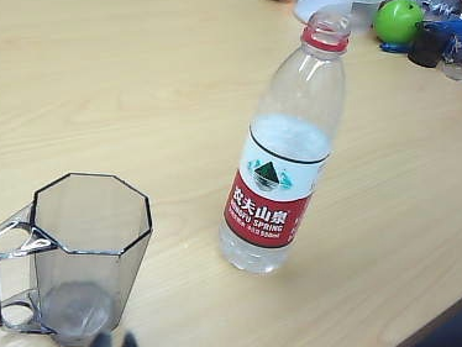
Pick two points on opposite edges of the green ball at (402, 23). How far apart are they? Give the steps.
Physical span ≈ 6.9 cm
Edge pixels: (379, 11), (415, 30)
Apparent span = sqrt((415 - 379)^2 + (30 - 11)^2) = 41 px
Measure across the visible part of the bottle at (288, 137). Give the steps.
Physical span ≈ 6.1 cm
Edge pixels: (250, 126), (329, 150)
Apparent span = sqrt((329 - 250)^2 + (150 - 126)^2) = 83 px
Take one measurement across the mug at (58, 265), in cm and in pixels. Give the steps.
Physical span ≈ 11.5 cm
Edge pixels: (36, 332), (89, 174)
Apparent span = sqrt((89 - 36)^2 + (332 - 174)^2) = 167 px
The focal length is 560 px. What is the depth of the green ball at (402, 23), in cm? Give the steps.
Distance from the camera = focal length * physical span / apparent span = 560 * 6.9 / 41 = 94.2 cm
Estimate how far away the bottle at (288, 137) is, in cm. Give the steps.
Distance from the camera = focal length * physical span / apparent span = 560 * 6.1 / 83 = 41.2 cm
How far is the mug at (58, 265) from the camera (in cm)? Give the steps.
Distance from the camera = focal length * physical span / apparent span = 560 * 11.5 / 167 = 38.6 cm
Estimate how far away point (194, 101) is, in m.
0.716
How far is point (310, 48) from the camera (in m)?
0.391
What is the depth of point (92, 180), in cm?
39.3
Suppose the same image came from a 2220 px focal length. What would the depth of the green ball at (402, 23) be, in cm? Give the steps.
Distance from the camera = focal length * physical span / apparent span = 2220 * 6.9 / 41 = 373.6 cm
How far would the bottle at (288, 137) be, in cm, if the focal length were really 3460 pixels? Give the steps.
Distance from the camera = focal length * physical span / apparent span = 3460 * 6.1 / 83 = 254.3 cm
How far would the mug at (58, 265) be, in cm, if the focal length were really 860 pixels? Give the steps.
Distance from the camera = focal length * physical span / apparent span = 860 * 11.5 / 167 = 59.2 cm
